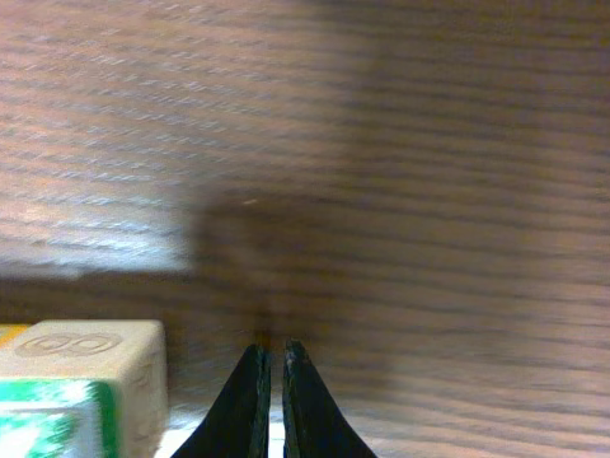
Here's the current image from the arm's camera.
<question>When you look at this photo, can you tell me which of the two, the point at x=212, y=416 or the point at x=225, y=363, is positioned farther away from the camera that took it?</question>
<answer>the point at x=225, y=363</answer>
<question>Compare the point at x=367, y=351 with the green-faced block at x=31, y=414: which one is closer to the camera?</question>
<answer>the green-faced block at x=31, y=414</answer>
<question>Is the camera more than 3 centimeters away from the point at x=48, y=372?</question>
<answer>yes</answer>
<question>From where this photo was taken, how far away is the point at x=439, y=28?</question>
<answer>9.6 centimeters</answer>
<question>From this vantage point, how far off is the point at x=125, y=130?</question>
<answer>9.0 centimeters</answer>
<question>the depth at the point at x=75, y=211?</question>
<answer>9.1 centimeters</answer>
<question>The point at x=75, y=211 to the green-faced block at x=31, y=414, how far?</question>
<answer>4.5 centimeters</answer>
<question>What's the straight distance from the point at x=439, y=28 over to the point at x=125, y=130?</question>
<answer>7.5 centimeters</answer>
